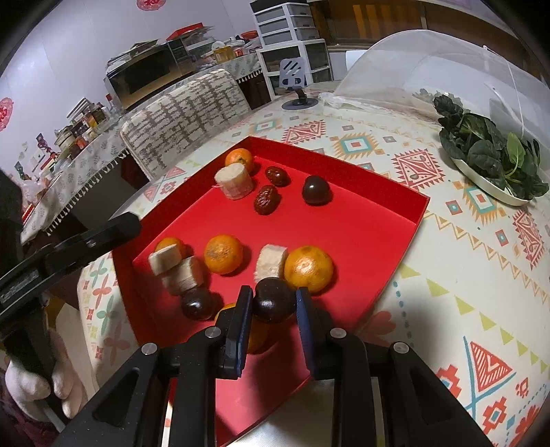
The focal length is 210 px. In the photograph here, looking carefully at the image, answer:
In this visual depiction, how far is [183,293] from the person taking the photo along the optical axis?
16.0cm

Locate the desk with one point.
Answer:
(464, 275)

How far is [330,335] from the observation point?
74mm

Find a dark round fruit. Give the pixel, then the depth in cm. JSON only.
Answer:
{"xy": [273, 304], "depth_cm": 11.2}

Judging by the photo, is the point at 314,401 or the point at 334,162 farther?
the point at 334,162

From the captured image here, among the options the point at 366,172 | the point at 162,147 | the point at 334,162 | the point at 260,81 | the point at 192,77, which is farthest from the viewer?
the point at 260,81

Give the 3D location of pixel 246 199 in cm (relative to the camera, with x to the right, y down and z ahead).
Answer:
(-2.8, -4.1, 23.0)

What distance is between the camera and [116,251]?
20.0 centimetres

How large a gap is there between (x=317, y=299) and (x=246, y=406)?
0.306ft

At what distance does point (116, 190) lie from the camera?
123.9 centimetres

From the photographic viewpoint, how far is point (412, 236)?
119 mm

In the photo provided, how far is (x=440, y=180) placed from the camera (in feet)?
0.59

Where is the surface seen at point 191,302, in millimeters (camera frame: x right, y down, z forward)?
(-59, 48, 143)

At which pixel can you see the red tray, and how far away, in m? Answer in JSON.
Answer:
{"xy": [388, 220], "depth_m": 0.167}

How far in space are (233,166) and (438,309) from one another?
240 mm

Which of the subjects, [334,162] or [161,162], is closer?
[334,162]

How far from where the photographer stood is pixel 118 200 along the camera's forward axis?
129.1cm

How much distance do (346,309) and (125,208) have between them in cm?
38.9

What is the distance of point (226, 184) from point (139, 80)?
1.16 metres

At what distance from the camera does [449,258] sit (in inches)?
5.15
